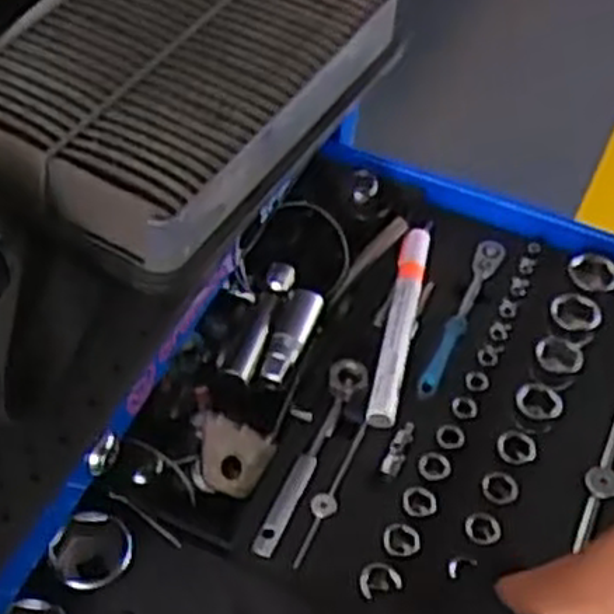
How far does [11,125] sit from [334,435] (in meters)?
0.234

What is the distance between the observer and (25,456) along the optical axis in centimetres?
42.3

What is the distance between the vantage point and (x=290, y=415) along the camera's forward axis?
533 mm

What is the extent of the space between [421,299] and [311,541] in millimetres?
175

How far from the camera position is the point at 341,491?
1.684ft

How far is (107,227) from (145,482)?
0.131m

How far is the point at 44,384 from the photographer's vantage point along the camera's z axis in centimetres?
43.6

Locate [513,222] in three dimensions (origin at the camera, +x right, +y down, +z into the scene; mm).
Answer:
(131, -53, 643)

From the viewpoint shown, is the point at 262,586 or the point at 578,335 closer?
the point at 262,586

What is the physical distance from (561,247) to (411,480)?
0.635 feet

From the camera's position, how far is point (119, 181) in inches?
18.35

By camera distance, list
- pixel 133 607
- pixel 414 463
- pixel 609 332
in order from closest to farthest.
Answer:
pixel 133 607 < pixel 414 463 < pixel 609 332

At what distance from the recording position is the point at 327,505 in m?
0.506

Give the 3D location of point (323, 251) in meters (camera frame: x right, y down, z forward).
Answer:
(0.010, -0.034, 0.615)

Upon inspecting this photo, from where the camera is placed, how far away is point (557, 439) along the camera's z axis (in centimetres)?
53.3

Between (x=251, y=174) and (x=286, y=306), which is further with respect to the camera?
(x=286, y=306)

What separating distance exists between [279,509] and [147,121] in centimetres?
20.9

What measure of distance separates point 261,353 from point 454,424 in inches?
4.50

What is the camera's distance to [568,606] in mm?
349

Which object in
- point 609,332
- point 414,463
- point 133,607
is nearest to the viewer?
point 133,607

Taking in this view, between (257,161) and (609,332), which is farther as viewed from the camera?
(609,332)

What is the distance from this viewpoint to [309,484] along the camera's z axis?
0.513 metres

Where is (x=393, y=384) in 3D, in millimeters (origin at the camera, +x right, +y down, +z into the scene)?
(47, 42, 536)
